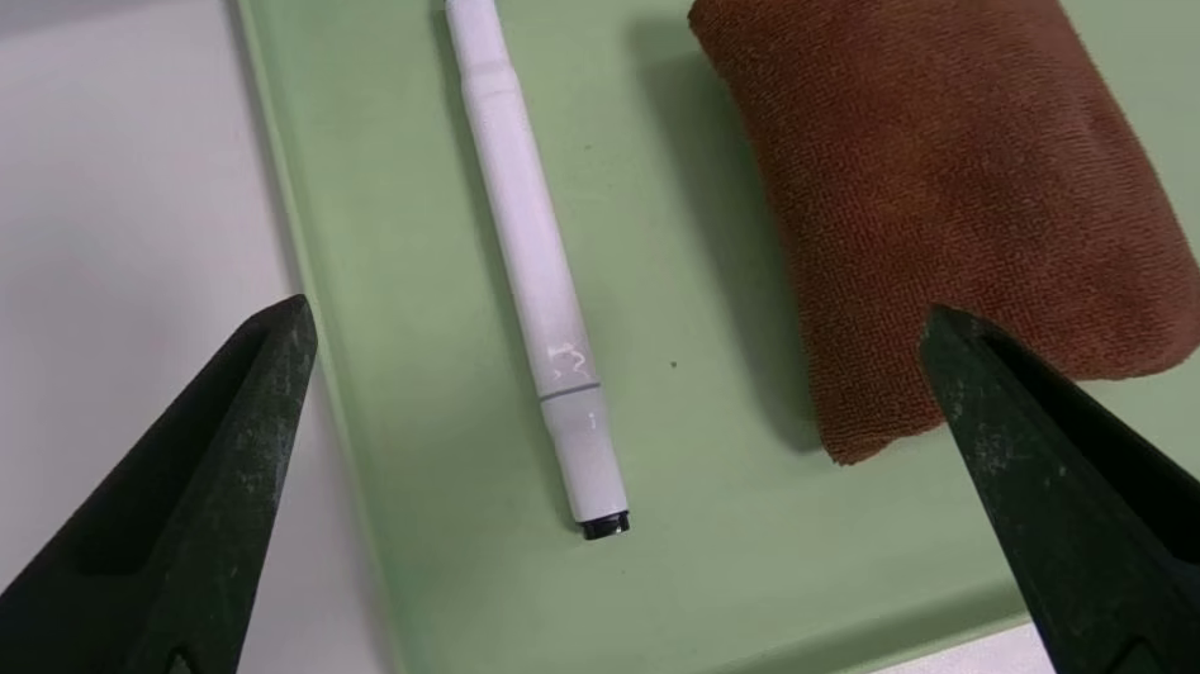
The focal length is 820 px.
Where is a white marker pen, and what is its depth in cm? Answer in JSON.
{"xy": [536, 257], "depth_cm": 20.6}
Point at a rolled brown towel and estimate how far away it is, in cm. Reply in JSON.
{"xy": [948, 169], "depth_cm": 17.9}
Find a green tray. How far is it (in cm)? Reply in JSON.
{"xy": [351, 307], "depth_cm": 21.5}
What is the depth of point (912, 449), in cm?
21.8
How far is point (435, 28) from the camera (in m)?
0.229
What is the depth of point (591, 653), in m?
0.206
